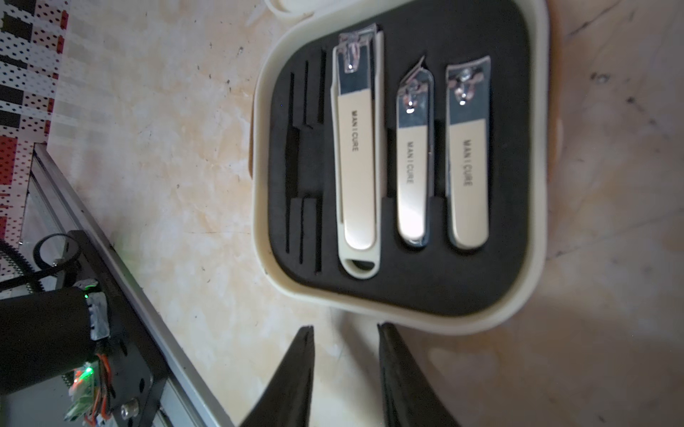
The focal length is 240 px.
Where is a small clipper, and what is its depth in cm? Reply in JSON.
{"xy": [466, 76], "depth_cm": 7.5}
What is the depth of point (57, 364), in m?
0.171
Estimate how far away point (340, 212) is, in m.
0.095
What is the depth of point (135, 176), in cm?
20.7
